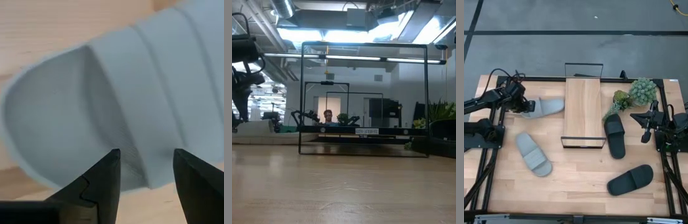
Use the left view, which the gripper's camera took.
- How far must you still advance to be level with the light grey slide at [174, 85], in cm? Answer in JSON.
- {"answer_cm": 1.1}
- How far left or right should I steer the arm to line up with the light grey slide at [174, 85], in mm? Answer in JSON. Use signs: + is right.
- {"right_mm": 16}
